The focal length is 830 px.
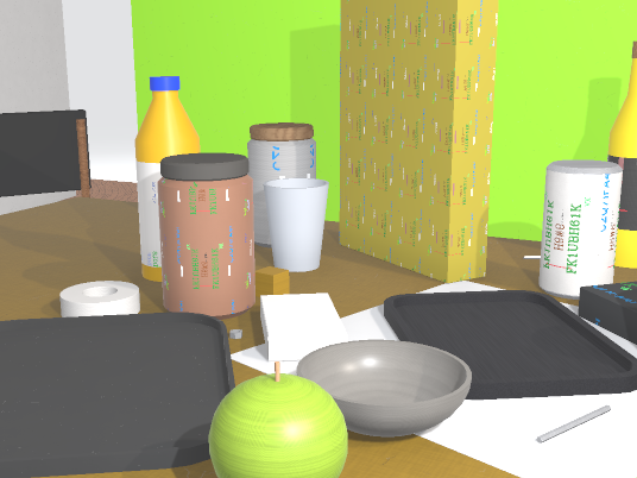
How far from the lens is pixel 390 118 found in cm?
87.5

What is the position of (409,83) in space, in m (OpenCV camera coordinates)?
(0.091, -0.156, 0.841)

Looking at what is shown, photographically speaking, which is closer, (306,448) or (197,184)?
(306,448)

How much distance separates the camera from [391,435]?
489 millimetres

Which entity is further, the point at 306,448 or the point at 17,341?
the point at 17,341

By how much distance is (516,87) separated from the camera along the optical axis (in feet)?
3.79

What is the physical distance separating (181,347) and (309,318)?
104 millimetres

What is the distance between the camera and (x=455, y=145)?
0.80 meters

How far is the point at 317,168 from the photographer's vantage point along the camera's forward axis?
1.32 m

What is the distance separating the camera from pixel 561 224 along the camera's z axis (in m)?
0.77

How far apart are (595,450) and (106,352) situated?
35.8cm

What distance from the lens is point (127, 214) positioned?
1178 mm

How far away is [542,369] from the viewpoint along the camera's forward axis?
603 millimetres

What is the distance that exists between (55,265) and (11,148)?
5.968 ft

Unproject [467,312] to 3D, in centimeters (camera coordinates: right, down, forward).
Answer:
(13.0, 6.4, 73.1)

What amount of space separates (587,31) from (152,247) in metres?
0.65
